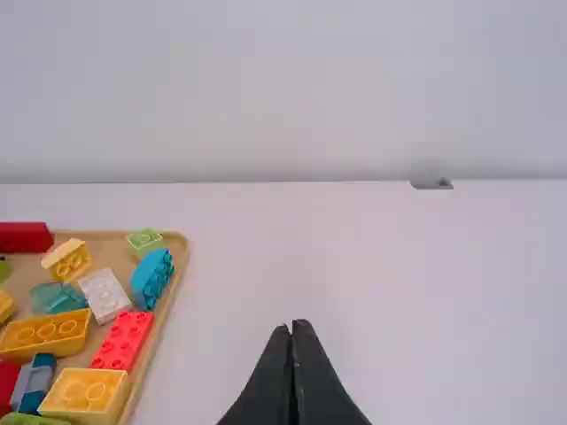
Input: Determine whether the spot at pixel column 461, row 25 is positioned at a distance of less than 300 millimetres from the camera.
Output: no
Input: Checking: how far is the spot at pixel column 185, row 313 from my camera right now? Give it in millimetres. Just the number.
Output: 336
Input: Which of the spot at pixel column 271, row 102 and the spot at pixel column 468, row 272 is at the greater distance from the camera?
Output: spot at pixel column 271, row 102
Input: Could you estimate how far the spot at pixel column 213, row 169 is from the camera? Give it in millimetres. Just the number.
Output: 583
